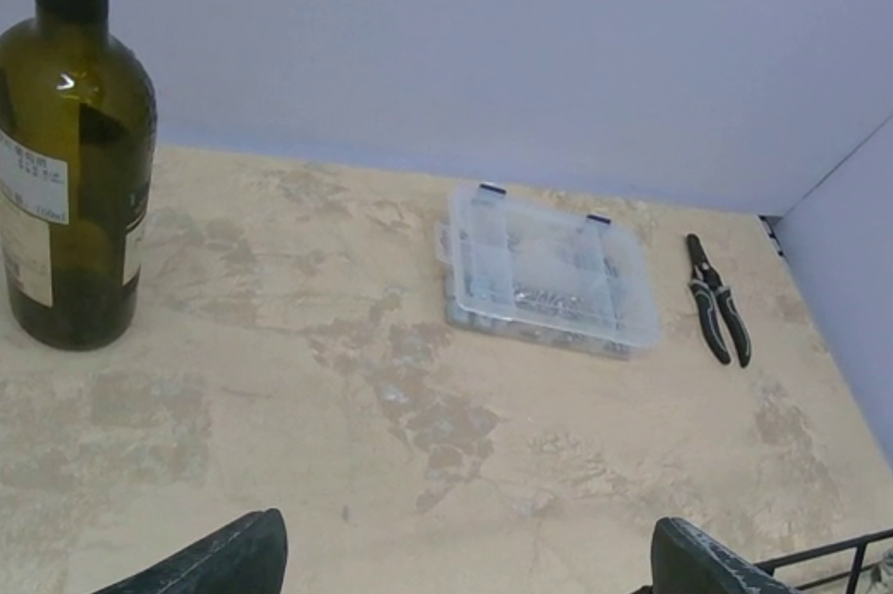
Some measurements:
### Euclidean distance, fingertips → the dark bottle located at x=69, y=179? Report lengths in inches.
12.8 in.

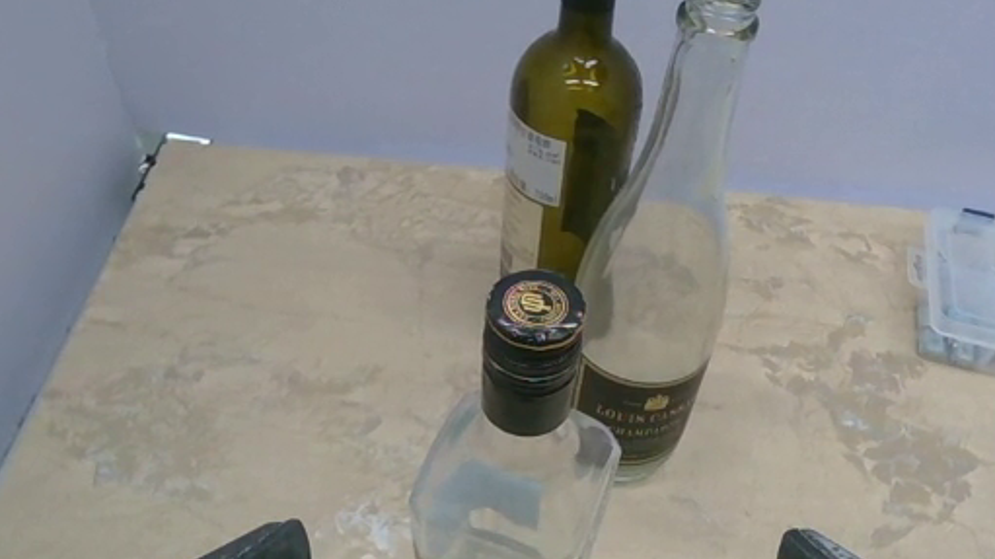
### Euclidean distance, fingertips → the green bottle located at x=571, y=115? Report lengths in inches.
13.8 in.

